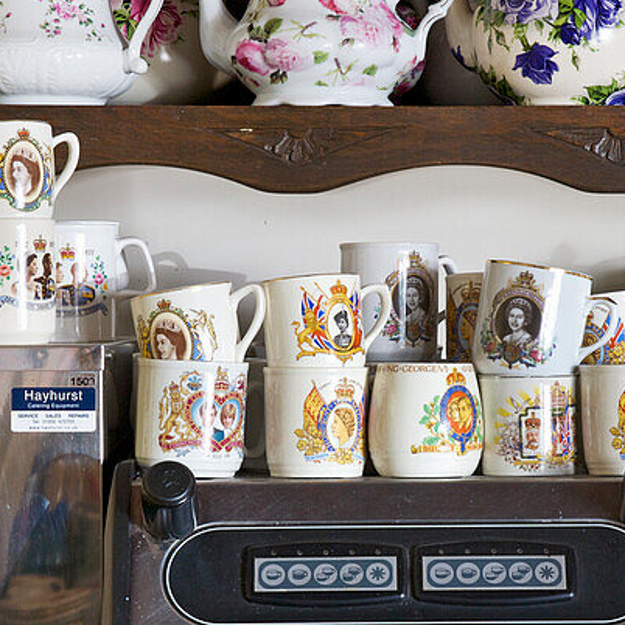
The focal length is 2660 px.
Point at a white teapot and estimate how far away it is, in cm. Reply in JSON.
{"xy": [39, 17], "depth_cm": 214.5}
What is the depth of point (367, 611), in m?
1.98
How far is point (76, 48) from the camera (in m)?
2.15
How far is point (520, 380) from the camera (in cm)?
208.7
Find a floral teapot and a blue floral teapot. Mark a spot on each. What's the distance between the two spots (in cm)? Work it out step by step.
Floral teapot: pixel (321, 19), depth ≈ 212.9 cm
Blue floral teapot: pixel (577, 24), depth ≈ 213.2 cm
Difference in the image plane ≈ 20.6 cm
Depth difference = 213.2 - 212.9 = 0.3 cm
Total distance = √(difference in the image plane² + depth difference²) = √(20.6² + 0.3²) = 20.6 cm
